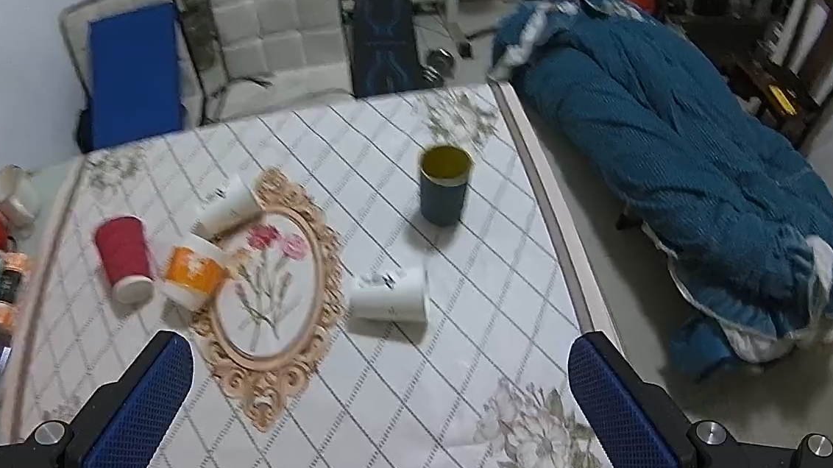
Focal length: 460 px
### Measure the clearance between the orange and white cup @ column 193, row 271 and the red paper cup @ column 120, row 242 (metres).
0.036

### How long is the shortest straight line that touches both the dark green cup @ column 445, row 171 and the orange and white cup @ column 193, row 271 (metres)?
0.274

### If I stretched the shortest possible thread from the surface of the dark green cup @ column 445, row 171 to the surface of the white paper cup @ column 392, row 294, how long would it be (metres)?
0.106

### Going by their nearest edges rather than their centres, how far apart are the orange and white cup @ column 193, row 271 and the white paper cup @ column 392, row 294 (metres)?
0.174

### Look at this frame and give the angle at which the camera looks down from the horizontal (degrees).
56

